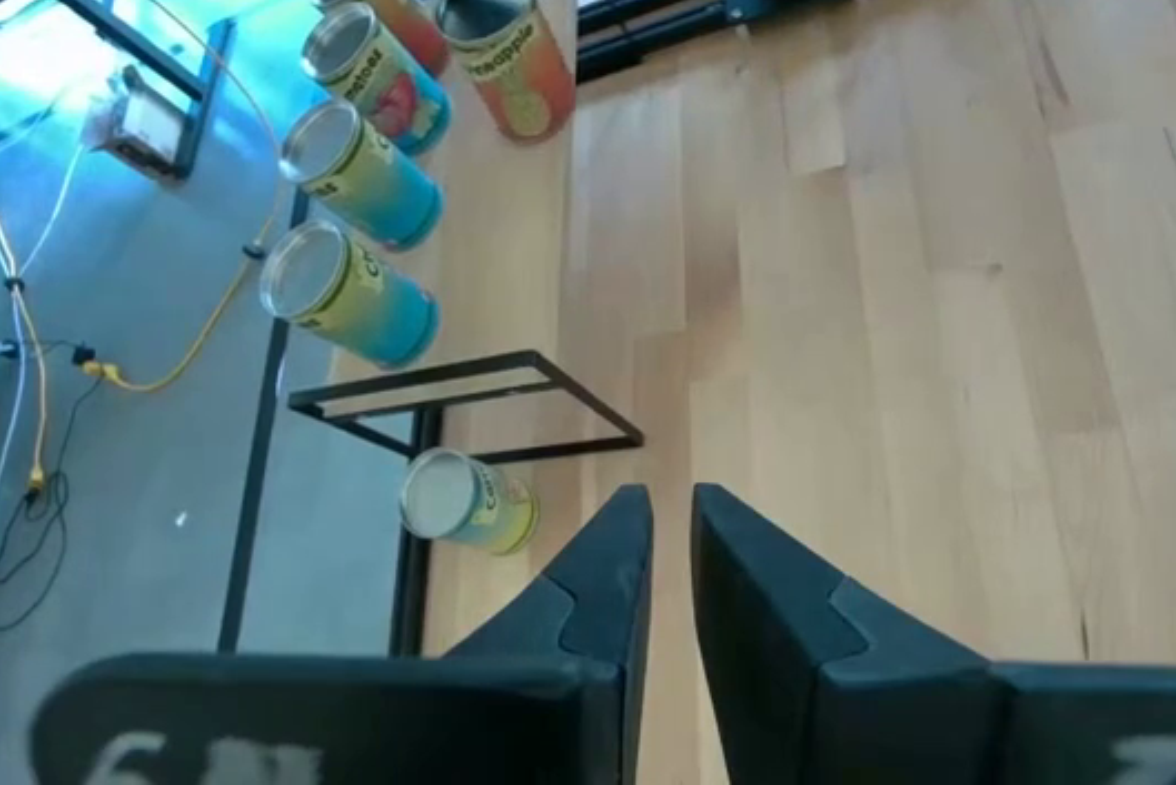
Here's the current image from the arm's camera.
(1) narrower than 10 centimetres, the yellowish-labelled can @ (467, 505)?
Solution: yes
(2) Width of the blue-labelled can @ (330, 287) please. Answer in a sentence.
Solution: I'd say 6.2 centimetres.
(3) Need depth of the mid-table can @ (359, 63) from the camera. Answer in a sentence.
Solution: I'd say 51.3 centimetres.
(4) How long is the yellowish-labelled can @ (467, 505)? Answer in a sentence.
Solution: That's around 11.0 centimetres.
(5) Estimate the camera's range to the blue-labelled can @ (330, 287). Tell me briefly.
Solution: Depth: 44.2 centimetres.
